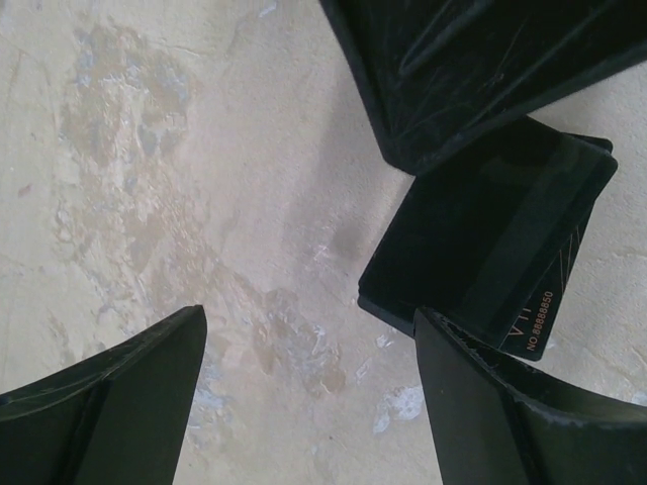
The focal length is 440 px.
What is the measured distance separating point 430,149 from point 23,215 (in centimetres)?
27.2

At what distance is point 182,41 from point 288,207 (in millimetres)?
90

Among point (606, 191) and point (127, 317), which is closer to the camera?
point (606, 191)

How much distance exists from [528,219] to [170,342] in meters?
0.118

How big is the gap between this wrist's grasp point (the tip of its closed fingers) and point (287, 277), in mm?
58

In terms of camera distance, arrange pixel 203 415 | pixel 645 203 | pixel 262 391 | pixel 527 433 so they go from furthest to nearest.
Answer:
1. pixel 203 415
2. pixel 262 391
3. pixel 645 203
4. pixel 527 433

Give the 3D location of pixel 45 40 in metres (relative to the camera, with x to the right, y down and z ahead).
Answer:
(-0.148, -0.107, 0.233)

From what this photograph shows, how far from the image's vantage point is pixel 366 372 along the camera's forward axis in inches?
7.81

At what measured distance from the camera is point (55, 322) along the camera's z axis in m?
0.286

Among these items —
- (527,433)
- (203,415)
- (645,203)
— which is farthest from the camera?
(203,415)

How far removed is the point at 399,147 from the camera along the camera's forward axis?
10.8cm

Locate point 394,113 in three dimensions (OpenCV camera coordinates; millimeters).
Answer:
(16, -30, 100)

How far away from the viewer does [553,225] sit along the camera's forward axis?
0.141 meters

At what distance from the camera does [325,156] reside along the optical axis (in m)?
0.183

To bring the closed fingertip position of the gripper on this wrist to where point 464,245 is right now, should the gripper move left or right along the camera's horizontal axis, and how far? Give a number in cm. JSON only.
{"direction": "right", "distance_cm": 5.6}

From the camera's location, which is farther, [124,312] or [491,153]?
[124,312]

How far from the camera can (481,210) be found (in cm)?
14.9

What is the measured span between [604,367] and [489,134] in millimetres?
96

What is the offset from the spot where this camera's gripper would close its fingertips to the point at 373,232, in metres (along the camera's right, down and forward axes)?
(0.026, -0.030, 0.034)

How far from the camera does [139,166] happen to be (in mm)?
226

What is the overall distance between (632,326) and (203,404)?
0.211 m

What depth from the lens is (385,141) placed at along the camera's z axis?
109 millimetres

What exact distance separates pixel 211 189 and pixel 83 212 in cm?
9.4

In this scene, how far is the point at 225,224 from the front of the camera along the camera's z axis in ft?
0.695

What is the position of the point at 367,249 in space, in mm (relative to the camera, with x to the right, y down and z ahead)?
(19, 3, 185)

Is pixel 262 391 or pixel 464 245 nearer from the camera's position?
pixel 464 245

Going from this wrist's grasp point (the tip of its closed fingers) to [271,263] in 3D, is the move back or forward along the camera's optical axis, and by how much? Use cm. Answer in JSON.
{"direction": "forward", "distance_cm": 5.8}
